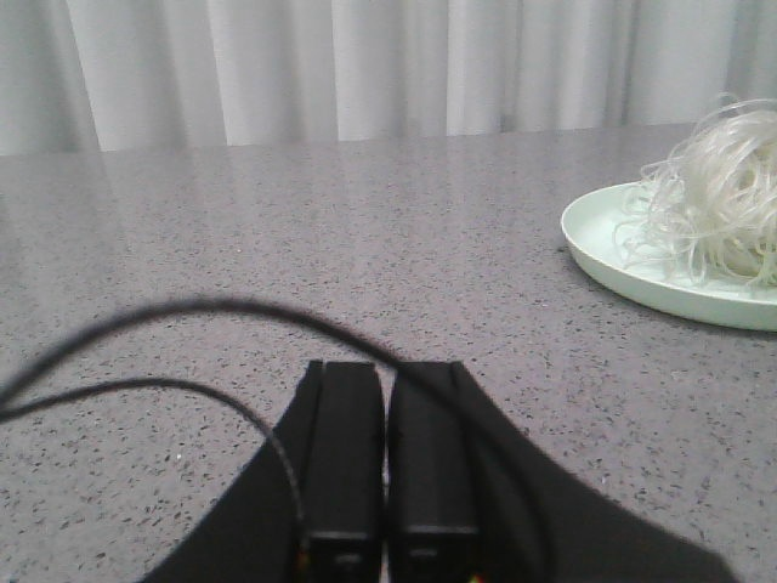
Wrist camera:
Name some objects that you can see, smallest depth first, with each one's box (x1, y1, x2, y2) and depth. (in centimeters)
1. white stringy noodle pile: [616, 100, 777, 285]; 30.3 cm
2. light green plate: [561, 183, 777, 332]; 38.8 cm

